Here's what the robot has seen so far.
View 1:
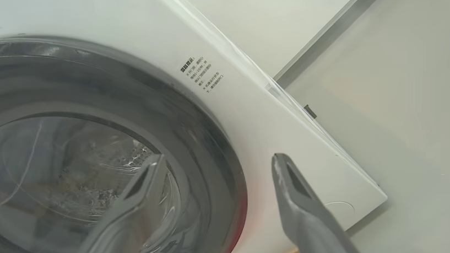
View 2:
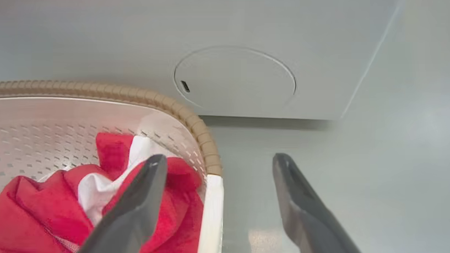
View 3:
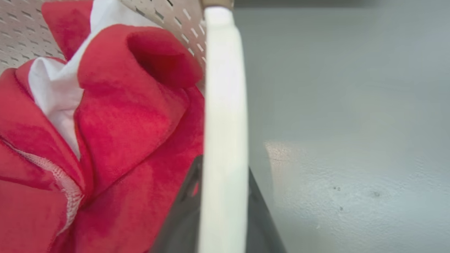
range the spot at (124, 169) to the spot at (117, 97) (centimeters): 4.4
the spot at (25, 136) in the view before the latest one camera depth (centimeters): 26.8
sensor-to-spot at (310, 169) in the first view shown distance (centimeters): 45.3
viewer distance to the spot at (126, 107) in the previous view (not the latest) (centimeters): 22.1
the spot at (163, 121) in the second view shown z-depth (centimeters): 21.1
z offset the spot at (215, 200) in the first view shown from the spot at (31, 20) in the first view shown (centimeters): 11.2
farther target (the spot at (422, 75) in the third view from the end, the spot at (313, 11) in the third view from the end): spot at (313, 11) in the third view from the end
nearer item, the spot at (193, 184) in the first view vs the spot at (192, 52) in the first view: spot at (192, 52) in the first view
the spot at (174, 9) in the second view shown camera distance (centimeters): 21.1
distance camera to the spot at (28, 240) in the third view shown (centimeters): 13.2
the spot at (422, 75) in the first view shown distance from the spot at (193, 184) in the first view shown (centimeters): 62.4
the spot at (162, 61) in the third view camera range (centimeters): 16.9
